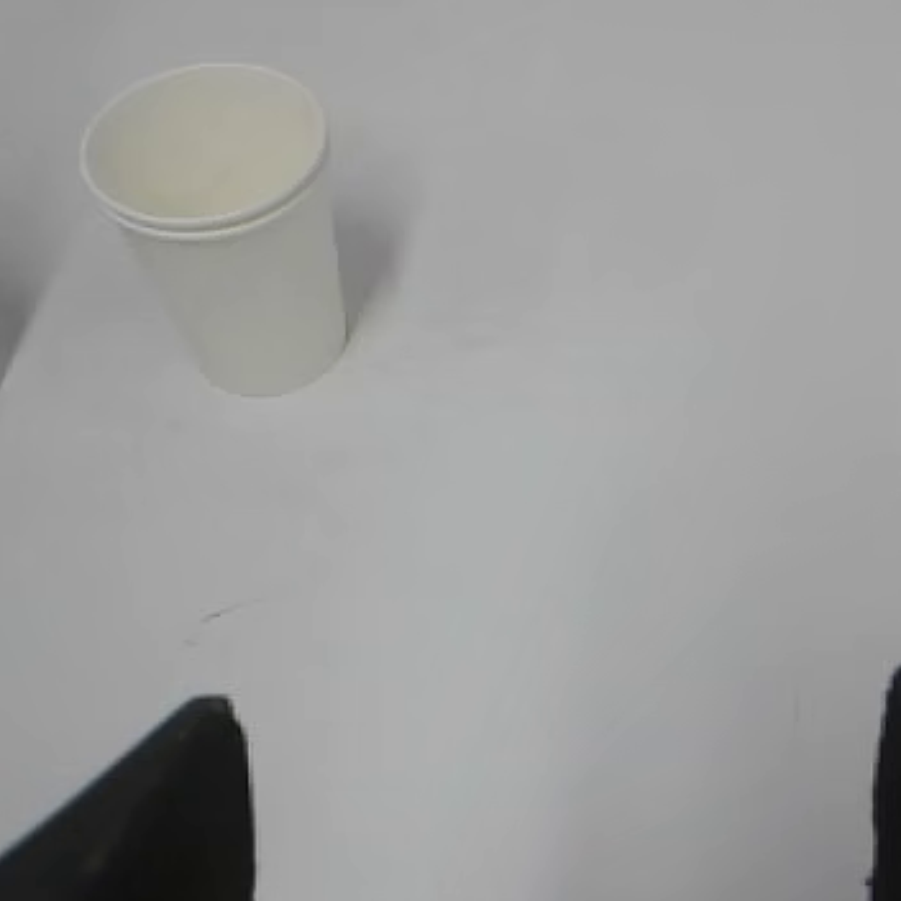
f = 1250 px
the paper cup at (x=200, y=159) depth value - 41.5 cm
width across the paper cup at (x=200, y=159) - 6.2 cm
